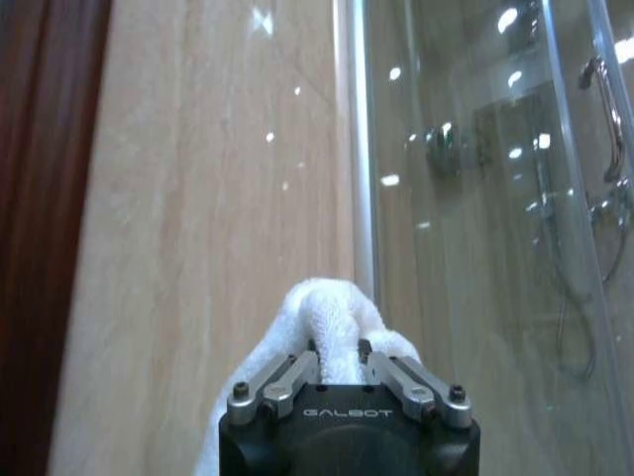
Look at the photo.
Q1. From this vantage point, how far off is the spot at pixel [399, 130] (centimeters)? Tell me briefly.
A1. 73.2 centimetres, roughly.

Q2. What depth would a depth sensor at the camera report for the spot at pixel [357, 33] (centimeters)? Tell me briefly.
A2. 80.3 centimetres from the camera.

Q3. From this vantage point, how far off is the spot at pixel [396, 61] (centimeters)? Tell me briefly.
A3. 77.7 centimetres or so.

